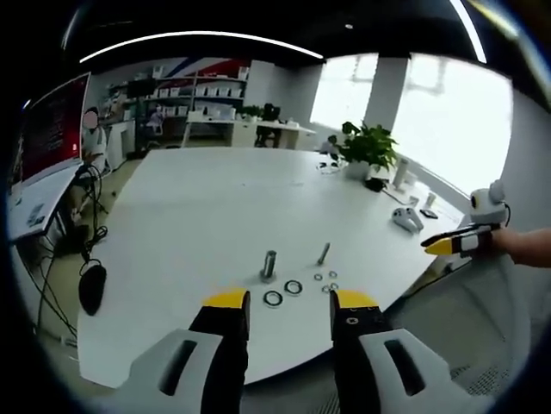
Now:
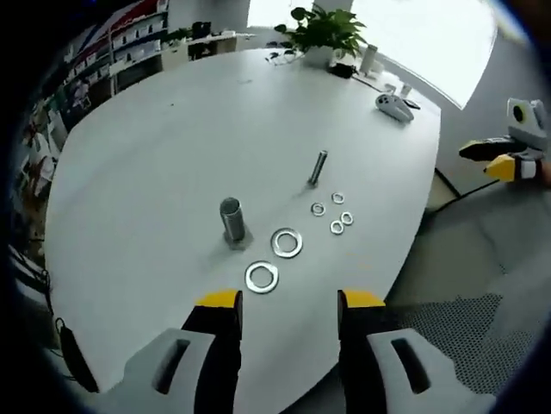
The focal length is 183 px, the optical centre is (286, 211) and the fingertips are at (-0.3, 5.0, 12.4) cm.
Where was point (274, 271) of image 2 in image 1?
[282, 299]
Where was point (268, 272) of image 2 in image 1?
[278, 298]
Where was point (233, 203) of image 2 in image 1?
[274, 252]
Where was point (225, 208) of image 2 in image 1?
[269, 253]
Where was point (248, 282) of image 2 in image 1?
[265, 300]
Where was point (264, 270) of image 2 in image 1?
[276, 297]
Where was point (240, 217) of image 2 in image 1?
[273, 264]
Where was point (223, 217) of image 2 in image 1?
[266, 258]
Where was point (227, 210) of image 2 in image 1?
[271, 254]
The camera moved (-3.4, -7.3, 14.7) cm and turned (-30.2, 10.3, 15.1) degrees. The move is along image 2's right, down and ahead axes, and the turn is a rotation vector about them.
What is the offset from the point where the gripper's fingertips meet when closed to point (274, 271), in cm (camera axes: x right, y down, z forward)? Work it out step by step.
In image 1: (282, 299)
Lens distortion: too large to triangulate
Depth ≈ 18.8 cm
Right of the camera ≈ -1.4 cm
Down from the camera ≈ 6.4 cm
Offset = (right, down, depth) − fingertips = (-1.4, 6.4, 18.8) − (-0.3, 5.0, 12.4) = (-1.1, 1.4, 6.4) cm
Is that point where the fingertips would close? no
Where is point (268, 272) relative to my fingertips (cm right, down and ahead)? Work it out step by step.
In image 1: (278, 298)
Lens distortion: too large to triangulate
Depth ≈ 18.8 cm
Right of the camera ≈ -2.0 cm
Down from the camera ≈ 6.5 cm
Offset = (right, down, depth) − fingertips = (-2.0, 6.5, 18.8) − (-0.3, 5.0, 12.4) = (-1.7, 1.5, 6.4) cm
Is that point where the fingertips would close? no
